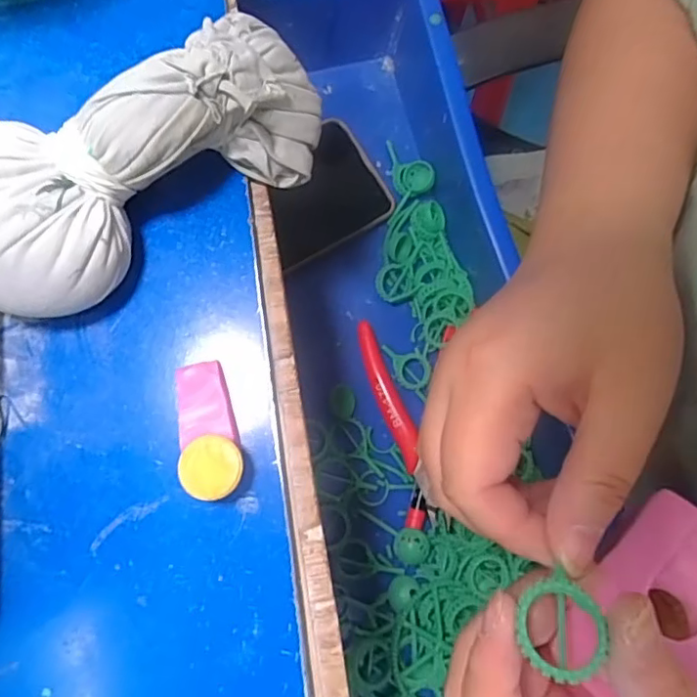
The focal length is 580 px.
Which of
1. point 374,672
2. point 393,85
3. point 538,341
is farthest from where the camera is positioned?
point 393,85

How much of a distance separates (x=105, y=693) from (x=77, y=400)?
0.306 ft

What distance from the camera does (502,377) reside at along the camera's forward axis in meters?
0.167

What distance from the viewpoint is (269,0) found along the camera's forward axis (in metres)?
0.311

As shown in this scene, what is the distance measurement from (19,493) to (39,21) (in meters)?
0.189

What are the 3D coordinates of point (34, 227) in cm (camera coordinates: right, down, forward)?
(-9.8, -3.8, 17.5)

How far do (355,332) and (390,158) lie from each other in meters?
0.121

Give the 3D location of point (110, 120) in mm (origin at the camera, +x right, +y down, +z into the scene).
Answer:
(-75, -72, 175)

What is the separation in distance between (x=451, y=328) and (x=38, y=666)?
0.261 metres

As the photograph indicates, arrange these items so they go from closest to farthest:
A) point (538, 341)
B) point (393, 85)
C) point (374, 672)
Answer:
point (538, 341), point (374, 672), point (393, 85)

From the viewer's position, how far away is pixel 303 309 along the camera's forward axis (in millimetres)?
356

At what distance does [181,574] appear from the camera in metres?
0.195

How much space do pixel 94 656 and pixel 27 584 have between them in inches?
1.26

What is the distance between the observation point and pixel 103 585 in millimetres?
193

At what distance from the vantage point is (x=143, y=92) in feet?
0.572

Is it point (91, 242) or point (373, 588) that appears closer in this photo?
point (91, 242)

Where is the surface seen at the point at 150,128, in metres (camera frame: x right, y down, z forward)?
(-0.063, -0.069, 0.176)

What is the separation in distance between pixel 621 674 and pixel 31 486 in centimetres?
18.6

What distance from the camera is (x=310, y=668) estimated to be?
0.193 metres

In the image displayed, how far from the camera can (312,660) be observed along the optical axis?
0.195m

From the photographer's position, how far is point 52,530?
0.197 meters

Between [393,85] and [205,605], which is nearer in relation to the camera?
[205,605]

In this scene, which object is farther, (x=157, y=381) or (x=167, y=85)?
(x=157, y=381)
